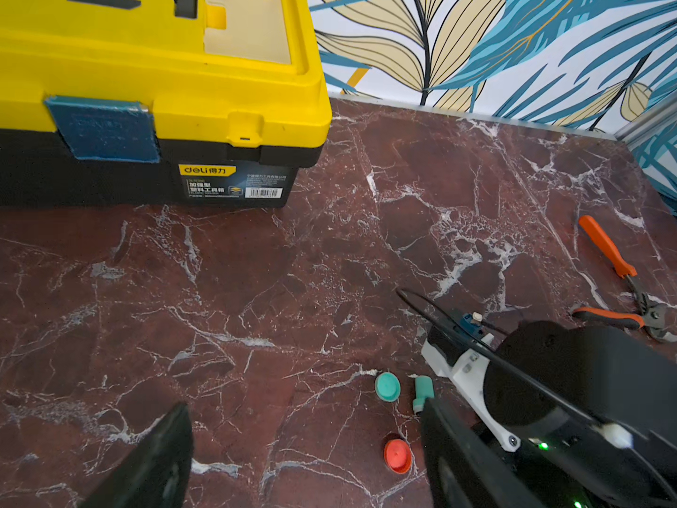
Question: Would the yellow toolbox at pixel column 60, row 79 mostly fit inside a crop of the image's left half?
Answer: Yes

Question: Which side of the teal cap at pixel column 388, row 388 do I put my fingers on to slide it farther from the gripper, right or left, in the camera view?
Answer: Left

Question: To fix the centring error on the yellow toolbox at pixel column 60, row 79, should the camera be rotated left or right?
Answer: Left

